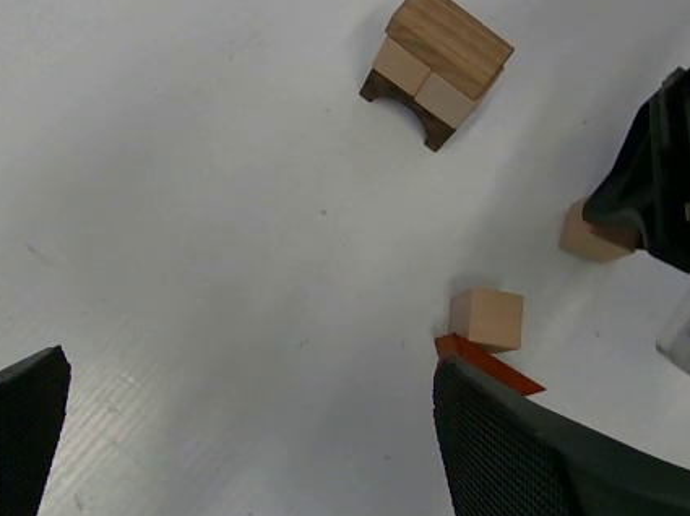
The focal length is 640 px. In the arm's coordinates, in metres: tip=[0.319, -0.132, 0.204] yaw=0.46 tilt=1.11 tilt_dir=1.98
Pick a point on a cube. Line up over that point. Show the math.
Cube: at (598, 236)
Going straight down, the gripper lands at: (224, 405)
Error right in the image ≈ 0.207 m
Error up in the image ≈ 0.095 m
Image right, in the arm's axes = (cos(yaw), sin(yaw)) = (cos(0.46), sin(0.46)) = (0.896, 0.444)
Image up, in the arm's axes = (-sin(yaw), cos(yaw)) = (-0.444, 0.896)
Move = error right · image right + error up · image up = 0.207 · (0.896, 0.444) + 0.095 · (-0.444, 0.896) = (0.143, 0.177) m
Target = tip + move = (0.319, -0.132) + (0.143, 0.177) = (0.462, 0.045) m
Distance to move = √(0.143² + 0.177²) = 0.228 m
Lined up to begin with (within 0.02 m)? 0.228 ≥ 0.02, so no
